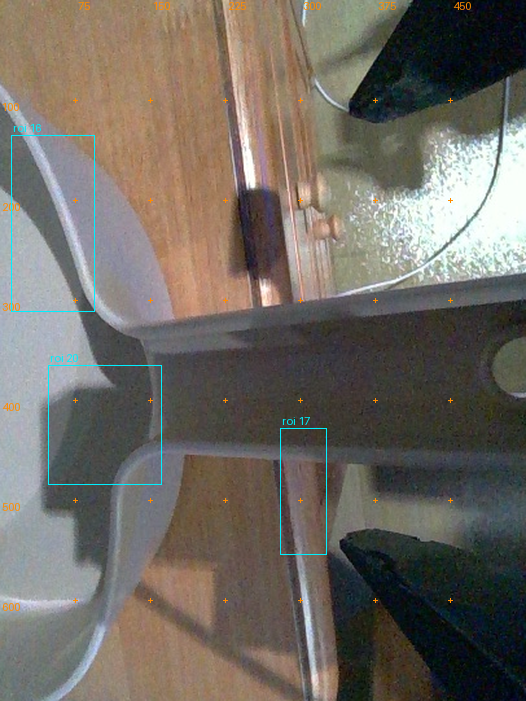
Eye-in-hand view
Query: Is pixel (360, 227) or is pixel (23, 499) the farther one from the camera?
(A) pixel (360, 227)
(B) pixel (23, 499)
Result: A
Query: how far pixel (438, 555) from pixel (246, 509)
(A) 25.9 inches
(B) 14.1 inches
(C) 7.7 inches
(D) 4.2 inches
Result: D
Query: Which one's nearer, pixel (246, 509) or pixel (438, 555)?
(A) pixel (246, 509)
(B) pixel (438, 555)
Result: B
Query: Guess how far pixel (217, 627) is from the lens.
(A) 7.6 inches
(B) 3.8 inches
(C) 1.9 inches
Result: A
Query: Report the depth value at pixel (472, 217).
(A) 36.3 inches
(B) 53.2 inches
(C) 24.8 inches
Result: C
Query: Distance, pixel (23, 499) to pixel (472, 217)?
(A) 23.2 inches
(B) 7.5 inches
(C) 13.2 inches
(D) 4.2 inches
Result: A
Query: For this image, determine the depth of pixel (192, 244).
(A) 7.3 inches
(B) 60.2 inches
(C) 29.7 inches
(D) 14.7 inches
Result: A
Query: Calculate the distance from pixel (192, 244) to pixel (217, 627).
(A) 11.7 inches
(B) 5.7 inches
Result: B
